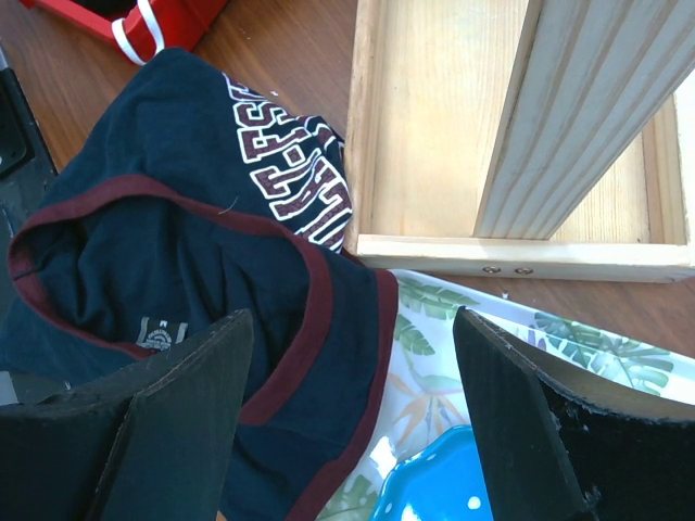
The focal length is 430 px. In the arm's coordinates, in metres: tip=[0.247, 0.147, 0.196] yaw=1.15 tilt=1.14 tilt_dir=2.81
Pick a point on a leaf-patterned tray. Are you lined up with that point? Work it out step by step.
Leaf-patterned tray: pixel (424, 404)
Spot straight below the gripper: (390, 344)
Error right in the image ≈ 0.016 m
Error up in the image ≈ -0.039 m
Image right, in the arm's axes = (cos(yaw), sin(yaw)) = (cos(1.15), sin(1.15)) = (0.408, 0.913)
Image up, in the arm's axes = (-sin(yaw), cos(yaw)) = (-0.913, 0.408)
Move = error right * image right + error up * image up = 0.016 * (0.408, 0.913) + (-0.039) * (-0.913, 0.408) = (0.042, -0.001) m
New position = tip + move = (0.247, 0.147) + (0.042, -0.001) = (0.289, 0.146) m
Length of the move = sqrt(0.042^2 + (-0.001)^2) = 0.042 m
Lined up (within 0.02 m)? 0.042 >= 0.02, so no
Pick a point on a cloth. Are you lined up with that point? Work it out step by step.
Cloth: pixel (199, 208)
Spot straight below the gripper: (390, 344)
Error right in the image ≈ -0.123 m
Error up in the image ≈ 0.089 m
Image right, in the arm's axes = (cos(yaw), sin(yaw)) = (cos(1.15), sin(1.15)) = (0.408, 0.913)
Image up, in the arm's axes = (-sin(yaw), cos(yaw)) = (-0.913, 0.408)
Move = error right * image right + error up * image up = -0.123 * (0.408, 0.913) + 0.089 * (-0.913, 0.408) = (-0.131, -0.076) m
New position = tip + move = (0.247, 0.147) + (-0.131, -0.076) = (0.116, 0.071) m
Length of the move = sqrt((-0.131)^2 + (-0.076)^2) = 0.151 m
Lined up (within 0.02 m)? 0.151 >= 0.02, so no
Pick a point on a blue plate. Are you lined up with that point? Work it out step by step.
Blue plate: pixel (438, 485)
Spot straight below the gripper: (390, 344)
Error right in the image ≈ 0.024 m
Error up in the image ≈ -0.090 m
Image right, in the arm's axes = (cos(yaw), sin(yaw)) = (cos(1.15), sin(1.15)) = (0.408, 0.913)
Image up, in the arm's axes = (-sin(yaw), cos(yaw)) = (-0.913, 0.408)
Move = error right * image right + error up * image up = 0.024 * (0.408, 0.913) + (-0.090) * (-0.913, 0.408) = (0.092, -0.015) m
New position = tip + move = (0.247, 0.147) + (0.092, -0.015) = (0.339, 0.132) m
Length of the move = sqrt(0.092^2 + (-0.015)^2) = 0.093 m
Lined up (within 0.02 m)? 0.093 >= 0.02, so no
